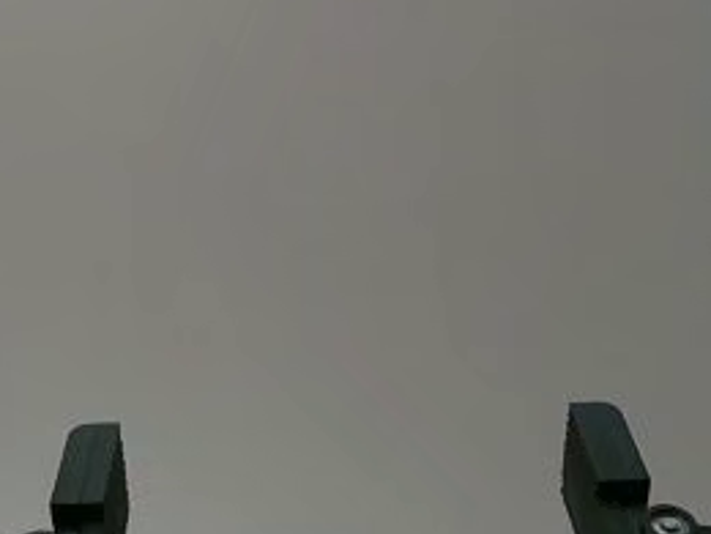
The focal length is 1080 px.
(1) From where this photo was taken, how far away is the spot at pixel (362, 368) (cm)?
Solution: About 47.8 cm.
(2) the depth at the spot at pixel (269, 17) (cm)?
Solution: About 45.0 cm.
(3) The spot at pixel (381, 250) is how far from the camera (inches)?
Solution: About 17.9 in.
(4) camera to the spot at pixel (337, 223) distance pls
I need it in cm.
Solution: About 46.2 cm.
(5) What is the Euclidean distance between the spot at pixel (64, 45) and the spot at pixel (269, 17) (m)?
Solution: About 0.124 m.
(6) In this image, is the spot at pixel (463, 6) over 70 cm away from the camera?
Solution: No.
